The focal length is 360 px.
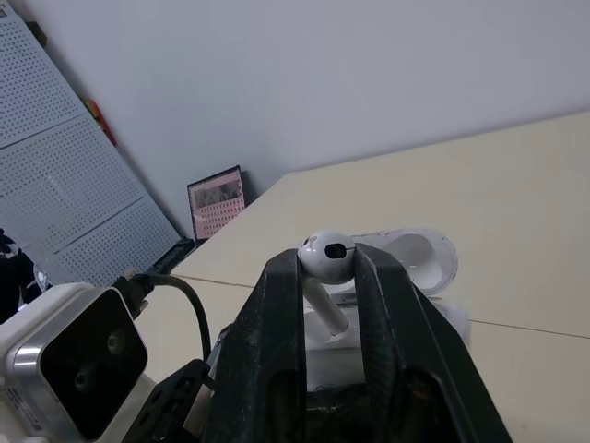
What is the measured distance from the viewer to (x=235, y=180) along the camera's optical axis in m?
0.987

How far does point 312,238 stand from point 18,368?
0.318 feet

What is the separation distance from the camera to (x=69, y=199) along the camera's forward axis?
3.880 ft

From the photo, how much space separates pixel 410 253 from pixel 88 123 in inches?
55.44

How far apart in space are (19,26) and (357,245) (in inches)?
60.25

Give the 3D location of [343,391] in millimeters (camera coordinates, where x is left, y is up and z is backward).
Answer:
(-13, -45, -97)

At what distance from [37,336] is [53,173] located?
1.271 metres

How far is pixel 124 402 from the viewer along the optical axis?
0.149 meters

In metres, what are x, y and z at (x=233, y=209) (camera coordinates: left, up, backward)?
(0.176, 0.039, -1.001)

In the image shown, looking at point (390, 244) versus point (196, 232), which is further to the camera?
point (196, 232)

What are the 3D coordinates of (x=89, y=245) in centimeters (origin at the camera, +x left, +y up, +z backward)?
(70.3, -7.0, -121.2)

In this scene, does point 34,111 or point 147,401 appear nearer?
point 147,401

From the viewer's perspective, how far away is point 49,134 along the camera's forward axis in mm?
1156

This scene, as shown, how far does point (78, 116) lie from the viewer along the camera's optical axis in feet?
3.996

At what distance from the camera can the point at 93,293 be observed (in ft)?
0.456

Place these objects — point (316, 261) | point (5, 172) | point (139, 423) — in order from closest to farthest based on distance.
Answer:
point (316, 261), point (139, 423), point (5, 172)

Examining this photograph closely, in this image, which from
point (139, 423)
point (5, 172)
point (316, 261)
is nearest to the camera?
point (316, 261)

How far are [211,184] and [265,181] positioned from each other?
8.64 inches

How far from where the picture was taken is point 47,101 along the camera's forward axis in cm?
116.2

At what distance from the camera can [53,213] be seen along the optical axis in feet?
3.772

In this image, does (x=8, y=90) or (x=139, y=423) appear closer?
(x=139, y=423)

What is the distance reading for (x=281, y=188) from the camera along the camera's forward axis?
810mm

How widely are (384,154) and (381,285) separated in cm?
66.7
